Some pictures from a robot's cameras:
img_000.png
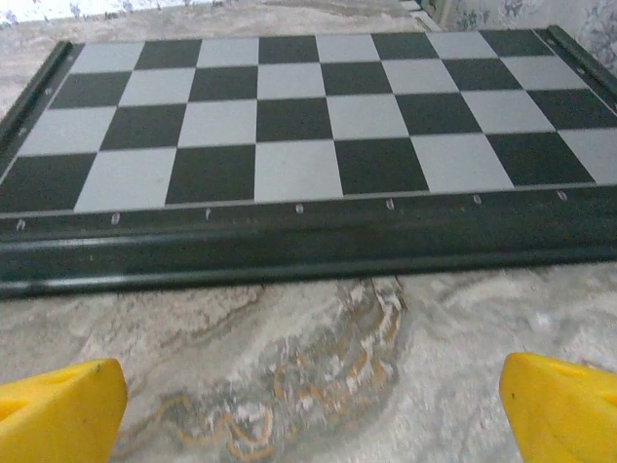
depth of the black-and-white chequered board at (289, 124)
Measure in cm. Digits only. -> 20.4
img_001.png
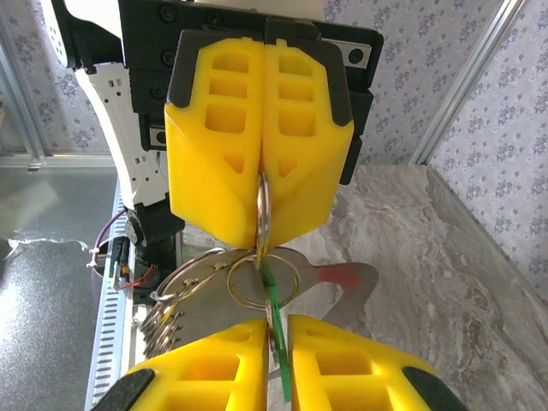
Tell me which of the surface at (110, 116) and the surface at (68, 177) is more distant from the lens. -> surface at (68, 177)
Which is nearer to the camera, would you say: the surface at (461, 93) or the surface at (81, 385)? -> surface at (81, 385)
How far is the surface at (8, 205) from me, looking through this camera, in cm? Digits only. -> 62.9
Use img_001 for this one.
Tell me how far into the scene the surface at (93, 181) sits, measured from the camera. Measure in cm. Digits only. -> 71.6
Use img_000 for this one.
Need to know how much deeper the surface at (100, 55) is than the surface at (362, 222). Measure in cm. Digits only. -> 8.4
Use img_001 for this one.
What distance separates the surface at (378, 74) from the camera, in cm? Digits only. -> 80.5
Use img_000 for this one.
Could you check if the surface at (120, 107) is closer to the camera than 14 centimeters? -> No
